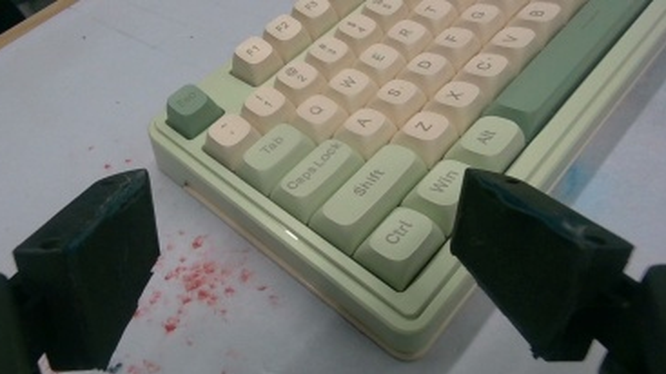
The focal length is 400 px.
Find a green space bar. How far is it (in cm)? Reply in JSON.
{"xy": [528, 102], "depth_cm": 13.2}
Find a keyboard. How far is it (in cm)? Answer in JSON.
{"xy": [381, 95], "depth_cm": 14.8}
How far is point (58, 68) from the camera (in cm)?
29.1
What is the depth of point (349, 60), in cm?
16.5
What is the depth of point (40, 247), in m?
0.067
